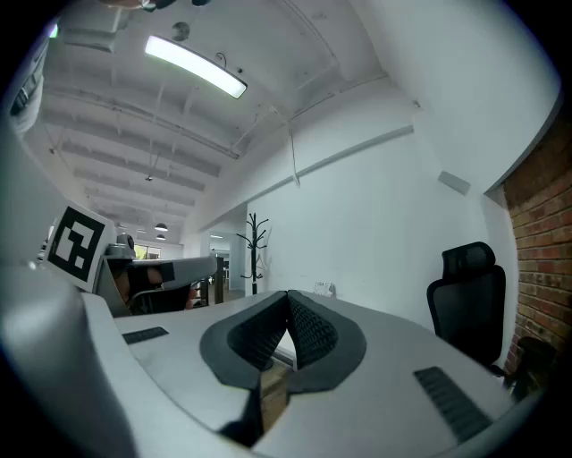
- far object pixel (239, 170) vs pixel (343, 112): Pixel (239, 170)
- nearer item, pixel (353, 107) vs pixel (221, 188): Pixel (353, 107)
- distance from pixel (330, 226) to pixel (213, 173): 388 centimeters
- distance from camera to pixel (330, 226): 116 centimeters
